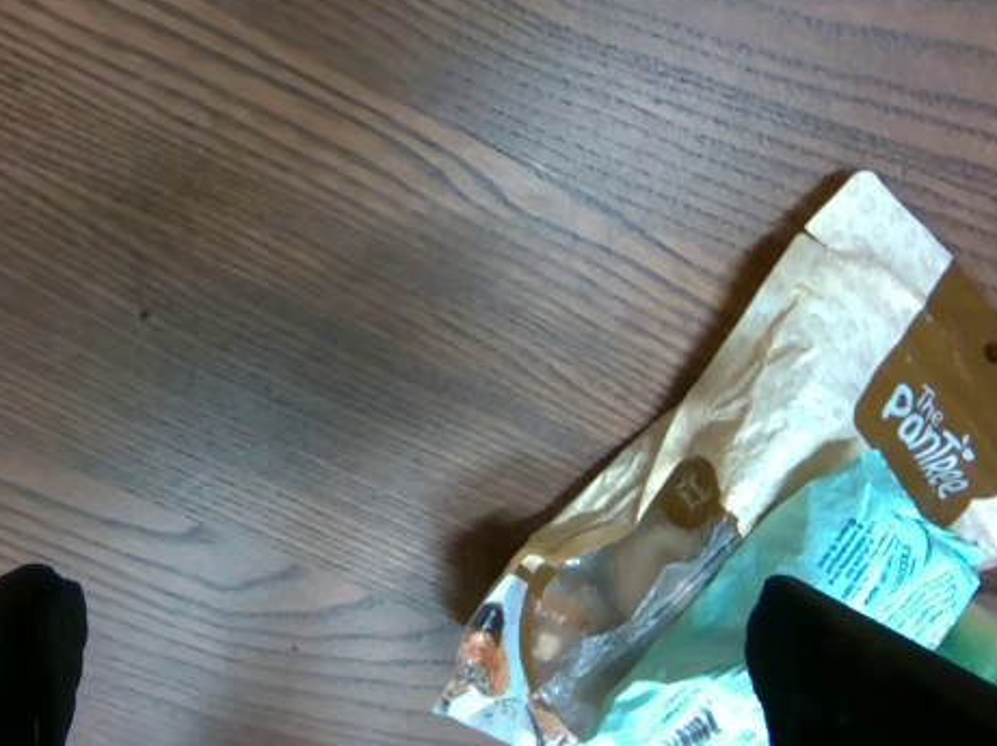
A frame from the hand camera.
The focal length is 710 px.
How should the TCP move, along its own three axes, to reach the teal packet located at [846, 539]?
4.9 in to the right; 2.4 in down; 3.4 in forward

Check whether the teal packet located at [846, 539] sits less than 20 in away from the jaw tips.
yes

